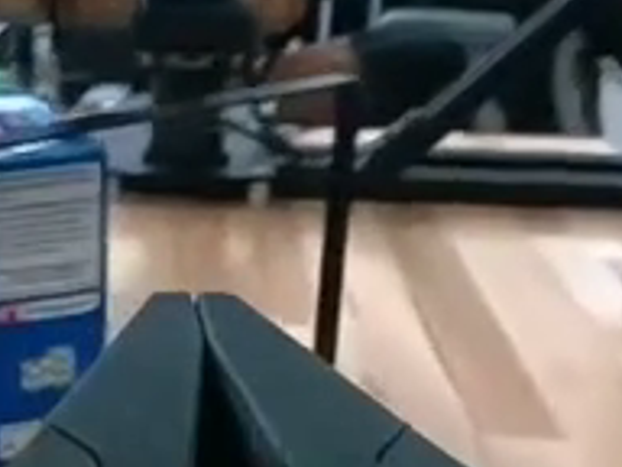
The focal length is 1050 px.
**Which one is farther, camera-wise: the spot at pixel (215, 381) or the spot at pixel (72, 4)?
A) the spot at pixel (72, 4)
B) the spot at pixel (215, 381)**
A) the spot at pixel (72, 4)

**What distance is the spot at pixel (587, 228) from the camera at?
A) 145 cm
B) 78 cm
C) 269 cm**
B) 78 cm

**What's nearer the camera in this picture, the spot at pixel (607, 407) or the spot at pixel (503, 69)?
A) the spot at pixel (607, 407)
B) the spot at pixel (503, 69)**
A) the spot at pixel (607, 407)

**In terms of depth, which comes first from the camera: the spot at pixel (43, 400) or the spot at pixel (144, 134)?
A) the spot at pixel (43, 400)
B) the spot at pixel (144, 134)**
A) the spot at pixel (43, 400)

**Give an estimate of the distance between the spot at pixel (587, 228) and the spot at pixel (72, 4).
A) 330 cm
B) 74 cm
C) 201 cm
D) 122 cm**
D) 122 cm

